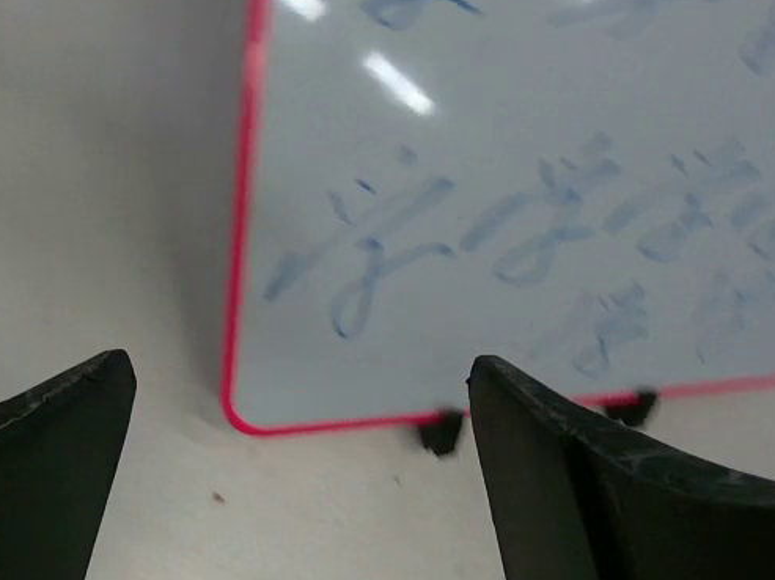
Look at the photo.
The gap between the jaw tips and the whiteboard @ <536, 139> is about 8.1 inches.
